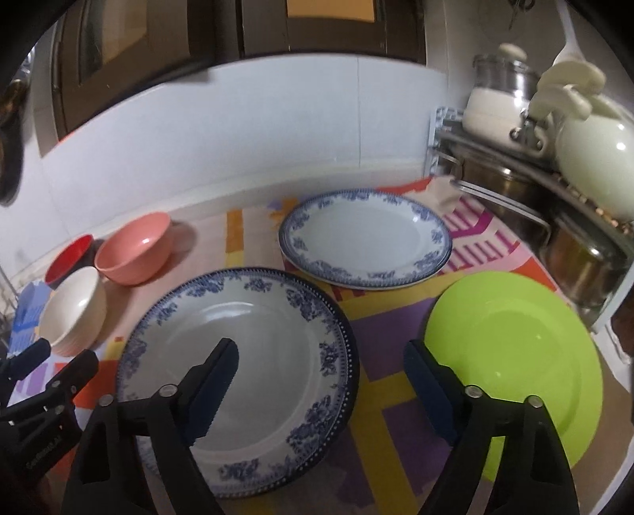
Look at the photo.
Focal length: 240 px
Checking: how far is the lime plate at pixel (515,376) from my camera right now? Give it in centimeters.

14.5 cm.

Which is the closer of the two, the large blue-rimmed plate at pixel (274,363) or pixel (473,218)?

The large blue-rimmed plate at pixel (274,363).

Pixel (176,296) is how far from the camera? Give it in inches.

8.9 in.

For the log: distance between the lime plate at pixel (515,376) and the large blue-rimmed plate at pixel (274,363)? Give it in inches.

8.2 in.

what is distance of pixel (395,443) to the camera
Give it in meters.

0.130 m.

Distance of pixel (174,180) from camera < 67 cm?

Yes.

